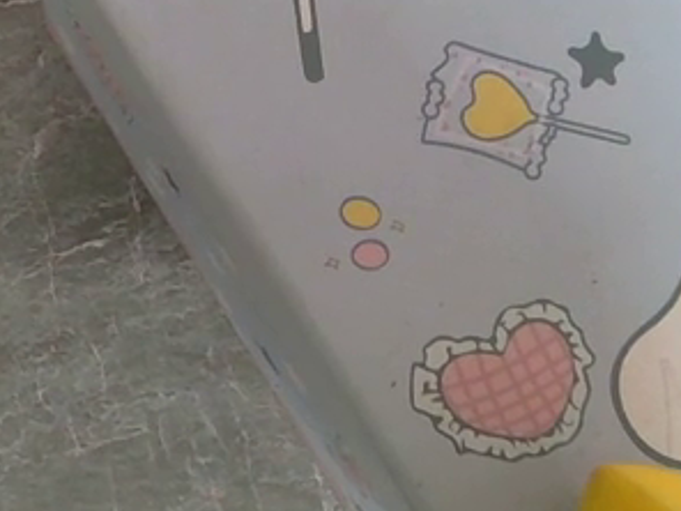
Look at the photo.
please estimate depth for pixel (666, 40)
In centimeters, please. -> That's 10.5 cm.
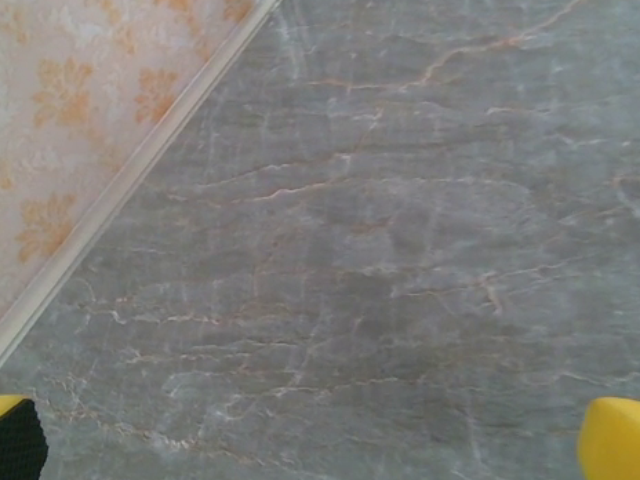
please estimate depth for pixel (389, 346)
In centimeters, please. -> That's 25.1 cm.
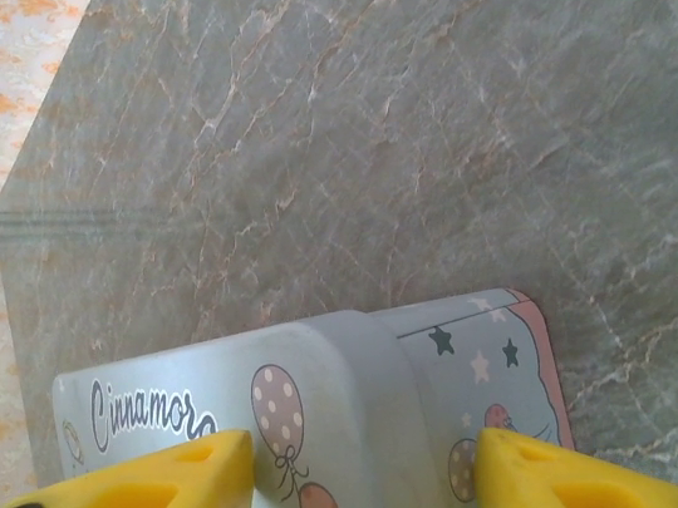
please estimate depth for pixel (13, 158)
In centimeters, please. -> That's 54.0 cm.
